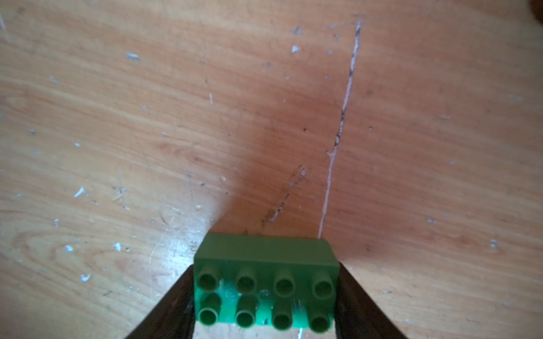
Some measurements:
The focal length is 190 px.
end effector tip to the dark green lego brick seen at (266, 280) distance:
1.7 centimetres
